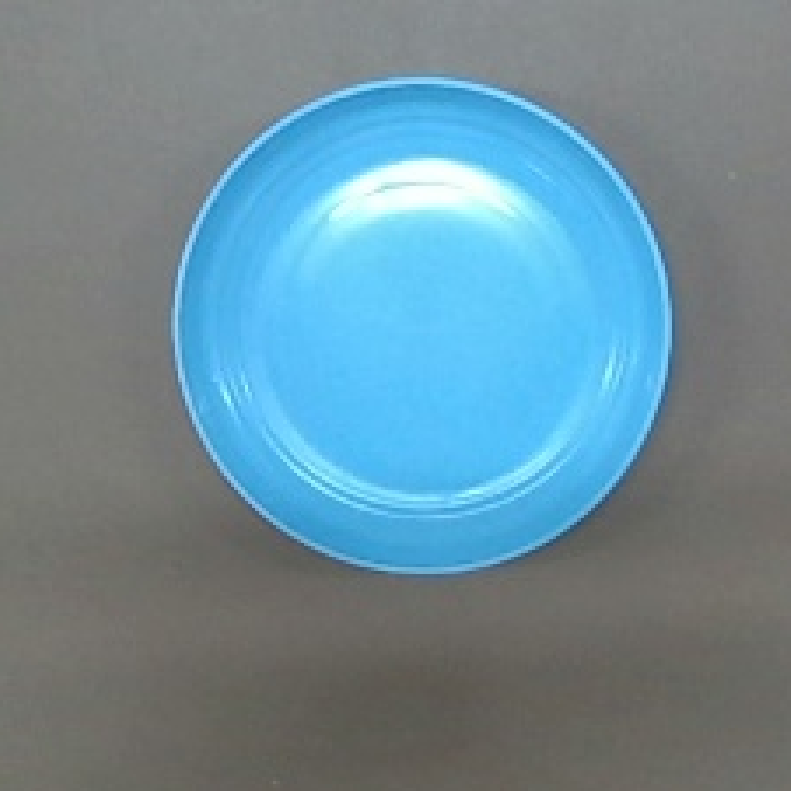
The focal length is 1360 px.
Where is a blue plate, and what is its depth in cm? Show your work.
Location: (425, 292)
Edge pixels: (176, 325), (670, 325)
Apparent span = 670 - 176 = 494 px
Real span ~ 19.6 cm
Distance from the camera = focal length * real span / apparent span = 1360 * 19.6 / 494 = 54.0 cm
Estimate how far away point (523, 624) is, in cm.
57.6
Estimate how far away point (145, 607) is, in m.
0.576
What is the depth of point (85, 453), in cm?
56.9
